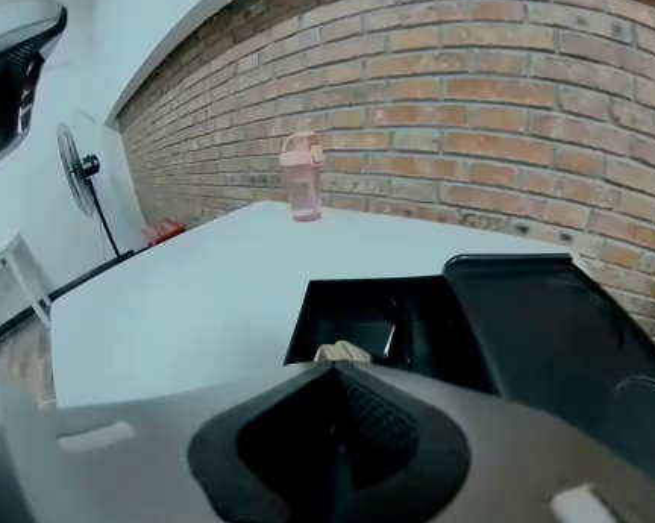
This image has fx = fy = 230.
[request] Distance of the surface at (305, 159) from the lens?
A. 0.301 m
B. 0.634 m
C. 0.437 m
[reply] C
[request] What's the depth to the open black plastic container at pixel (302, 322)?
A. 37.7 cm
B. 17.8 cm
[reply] B
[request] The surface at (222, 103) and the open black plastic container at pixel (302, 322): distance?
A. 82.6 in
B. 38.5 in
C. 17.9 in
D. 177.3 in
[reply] B
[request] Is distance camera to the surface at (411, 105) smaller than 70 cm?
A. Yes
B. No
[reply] A
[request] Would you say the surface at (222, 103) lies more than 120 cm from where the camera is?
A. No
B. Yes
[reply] A
